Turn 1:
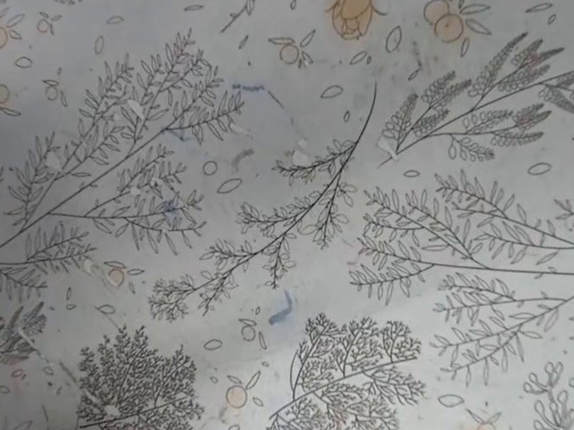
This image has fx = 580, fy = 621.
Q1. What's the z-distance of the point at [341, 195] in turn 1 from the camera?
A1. About 9.2 inches.

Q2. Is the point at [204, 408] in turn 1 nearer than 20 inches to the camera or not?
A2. Yes.

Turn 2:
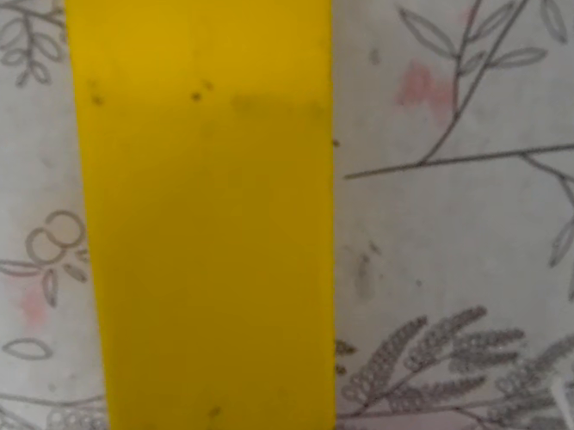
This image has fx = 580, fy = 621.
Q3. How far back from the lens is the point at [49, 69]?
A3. About 3.2 inches.

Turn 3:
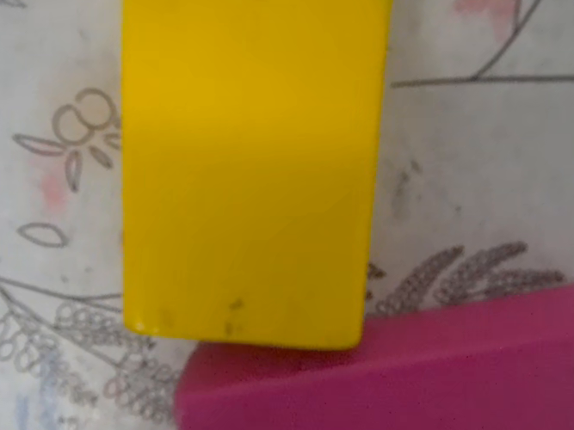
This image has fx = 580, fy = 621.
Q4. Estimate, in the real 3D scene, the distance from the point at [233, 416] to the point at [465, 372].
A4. About 1.2 inches.

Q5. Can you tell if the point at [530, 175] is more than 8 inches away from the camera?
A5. No.

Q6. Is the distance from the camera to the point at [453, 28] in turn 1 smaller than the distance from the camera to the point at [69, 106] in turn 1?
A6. Yes.

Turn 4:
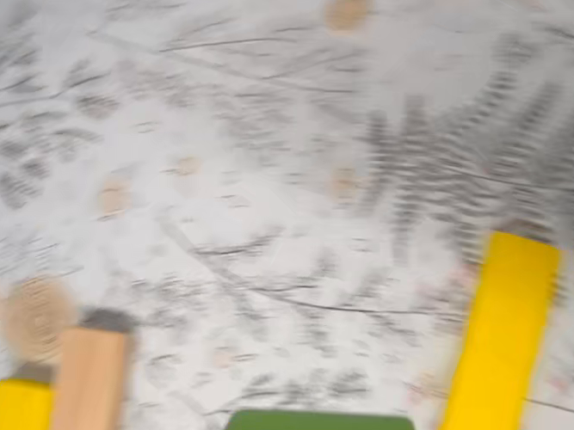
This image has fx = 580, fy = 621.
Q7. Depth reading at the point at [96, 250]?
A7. About 11.6 inches.

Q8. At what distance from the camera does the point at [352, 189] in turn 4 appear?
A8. About 10.9 inches.

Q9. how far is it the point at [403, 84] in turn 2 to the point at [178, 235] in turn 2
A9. About 1.5 inches.

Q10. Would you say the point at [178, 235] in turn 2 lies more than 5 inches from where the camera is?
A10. No.

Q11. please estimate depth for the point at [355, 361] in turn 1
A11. About 9.1 inches.

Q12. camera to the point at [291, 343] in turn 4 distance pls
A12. About 10.7 inches.

